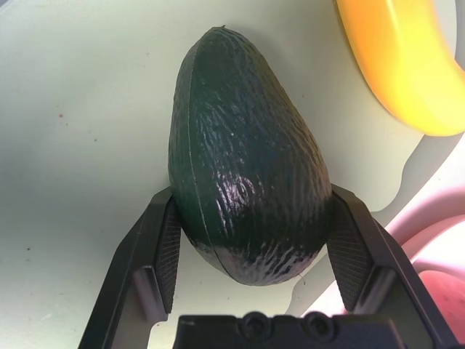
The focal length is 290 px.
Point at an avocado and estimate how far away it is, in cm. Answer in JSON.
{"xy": [249, 179], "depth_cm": 8.9}
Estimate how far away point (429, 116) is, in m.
0.15
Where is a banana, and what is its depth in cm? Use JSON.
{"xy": [412, 73], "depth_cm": 13.5}
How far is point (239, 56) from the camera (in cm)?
9.7
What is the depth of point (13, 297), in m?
0.12
